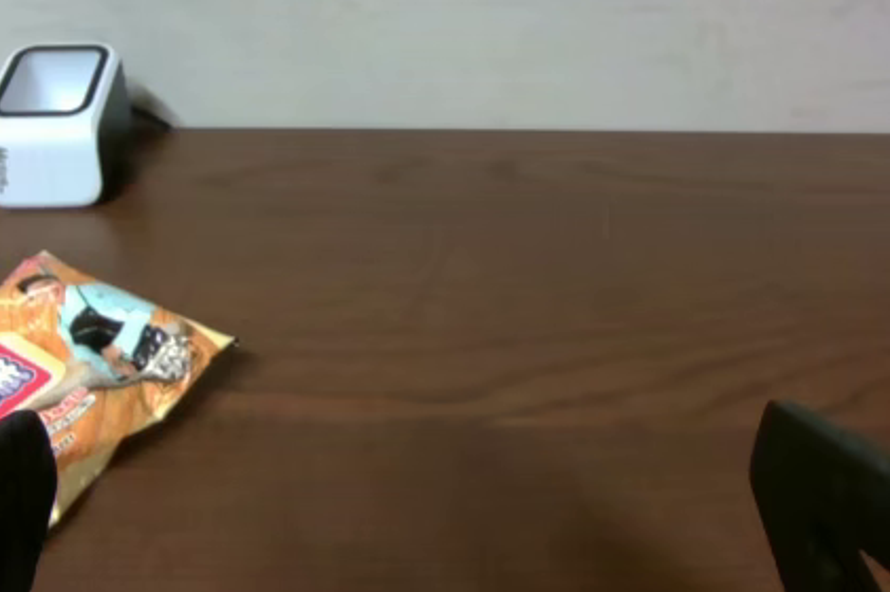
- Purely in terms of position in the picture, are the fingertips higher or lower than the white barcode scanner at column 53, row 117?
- Lower
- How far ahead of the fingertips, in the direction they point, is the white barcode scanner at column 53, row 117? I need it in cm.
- About 37.5 centimeters
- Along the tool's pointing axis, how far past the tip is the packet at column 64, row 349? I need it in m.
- About 0.178 meters
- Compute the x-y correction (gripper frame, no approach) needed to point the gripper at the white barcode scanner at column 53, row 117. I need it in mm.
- Left: 231 millimeters / down: 55 millimeters
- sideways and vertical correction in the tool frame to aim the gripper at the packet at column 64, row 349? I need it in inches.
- Left: 5.8 inches / down: 4.1 inches
